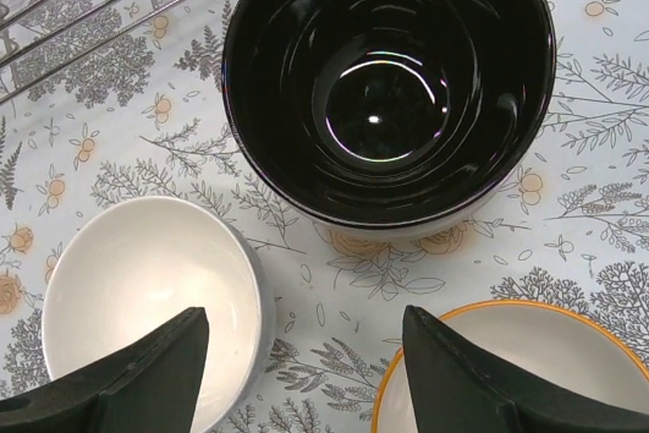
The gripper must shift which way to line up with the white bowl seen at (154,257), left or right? left
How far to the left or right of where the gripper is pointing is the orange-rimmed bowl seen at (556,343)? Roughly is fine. 105mm right
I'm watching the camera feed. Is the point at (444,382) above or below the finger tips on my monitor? below
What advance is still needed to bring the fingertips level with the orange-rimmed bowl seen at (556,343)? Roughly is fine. 20mm
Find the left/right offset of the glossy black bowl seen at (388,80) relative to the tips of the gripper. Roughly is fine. 35mm right
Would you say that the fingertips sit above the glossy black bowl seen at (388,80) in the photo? no
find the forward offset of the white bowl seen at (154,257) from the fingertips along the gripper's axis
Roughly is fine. 90mm
